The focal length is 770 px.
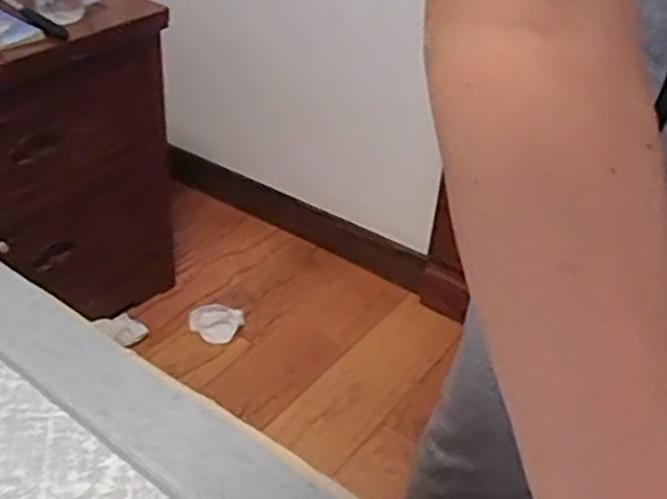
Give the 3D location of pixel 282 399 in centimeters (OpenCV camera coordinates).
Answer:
(-8.1, 23.3, 120.0)

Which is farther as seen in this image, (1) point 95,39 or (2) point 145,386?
(1) point 95,39

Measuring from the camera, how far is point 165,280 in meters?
1.36

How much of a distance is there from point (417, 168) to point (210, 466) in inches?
38.65

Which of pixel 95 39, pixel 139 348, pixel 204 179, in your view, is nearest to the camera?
pixel 95 39

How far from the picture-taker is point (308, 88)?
125.8 cm

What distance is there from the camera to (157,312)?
1338mm

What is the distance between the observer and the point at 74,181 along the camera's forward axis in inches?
43.65

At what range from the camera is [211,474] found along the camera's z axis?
418mm

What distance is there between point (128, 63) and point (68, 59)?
0.11 m

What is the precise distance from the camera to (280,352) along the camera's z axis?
4.204 feet

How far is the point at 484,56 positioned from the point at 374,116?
1066mm

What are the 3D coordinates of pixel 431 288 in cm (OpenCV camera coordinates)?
(17.1, 6.9, 138.2)

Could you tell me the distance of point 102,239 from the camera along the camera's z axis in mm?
1195

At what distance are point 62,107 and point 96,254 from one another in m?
0.26

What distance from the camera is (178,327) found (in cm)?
131.5

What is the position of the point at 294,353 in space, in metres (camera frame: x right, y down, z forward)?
(-0.067, 0.172, 1.279)

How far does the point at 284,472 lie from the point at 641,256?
0.25m

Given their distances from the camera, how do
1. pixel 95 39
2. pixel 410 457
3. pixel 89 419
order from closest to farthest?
1. pixel 89 419
2. pixel 95 39
3. pixel 410 457

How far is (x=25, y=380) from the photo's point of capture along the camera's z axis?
1.523ft

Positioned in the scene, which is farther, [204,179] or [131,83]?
[204,179]

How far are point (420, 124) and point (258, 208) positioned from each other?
1.526 ft

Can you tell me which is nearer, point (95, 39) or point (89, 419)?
point (89, 419)
